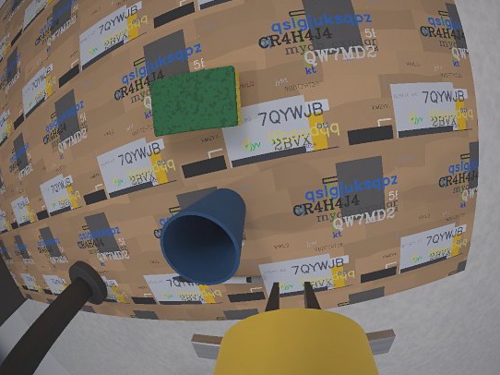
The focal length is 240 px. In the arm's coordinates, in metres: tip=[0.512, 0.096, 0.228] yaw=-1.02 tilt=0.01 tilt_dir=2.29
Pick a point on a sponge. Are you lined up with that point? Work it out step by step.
Sponge: pixel (196, 101)
Spot straight below the gripper: (289, 211)
Error right in the image ≈ -0.088 m
Error up in the image ≈ 0.126 m
Image right, in the arm's axes = (cos(yaw), sin(yaw)) = (cos(-1.02), sin(-1.02)) = (0.523, -0.852)
Image up, in the arm's axes = (-sin(yaw), cos(yaw)) = (0.852, 0.523)
Move = error right · image right + error up · image up = -0.088 · (0.523, -0.852) + 0.126 · (0.852, 0.523) = (0.061, 0.141) m
New position = tip + move = (0.512, 0.096) + (0.061, 0.141) = (0.573, 0.237) m
Distance to move = √(0.061² + 0.141²) = 0.154 m
Lined up (within 0.02 m)? 0.154 ≥ 0.02, so no
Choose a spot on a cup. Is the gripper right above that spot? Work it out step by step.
Cup: pixel (205, 239)
Spot straight below the gripper: (289, 211)
Error right in the image ≈ -0.090 m
Error up in the image ≈ -0.016 m
Image right, in the arm's axes = (cos(yaw), sin(yaw)) = (cos(-1.02), sin(-1.02)) = (0.523, -0.852)
Image up, in the arm's axes = (-sin(yaw), cos(yaw)) = (0.852, 0.523)
Move = error right · image right + error up · image up = -0.090 · (0.523, -0.852) + (-0.016) · (0.852, 0.523) = (-0.061, 0.068) m
New position = tip + move = (0.512, 0.096) + (-0.061, 0.068) = (0.451, 0.164) m
Distance to move = √((-0.061)² + 0.068²) = 0.091 m
Lined up (within 0.02 m)? 0.091 ≥ 0.02, so no
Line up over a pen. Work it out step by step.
Pen: pixel (232, 281)
Spot straight below the gripper: (289, 211)
Error right in the image ≈ -0.076 m
Error up in the image ≈ -0.095 m
Image right, in the arm's axes = (cos(yaw), sin(yaw)) = (cos(-1.02), sin(-1.02)) = (0.523, -0.852)
Image up, in the arm's axes = (-sin(yaw), cos(yaw)) = (0.852, 0.523)
Move = error right · image right + error up · image up = -0.076 · (0.523, -0.852) + (-0.095) · (0.852, 0.523) = (-0.121, 0.015) m
New position = tip + move = (0.512, 0.096) + (-0.121, 0.015) = (0.391, 0.111) m
Distance to move = √((-0.121)² + 0.015²) = 0.122 m
Lined up before moving (within 0.02 m)? 0.122 ≥ 0.02, so no
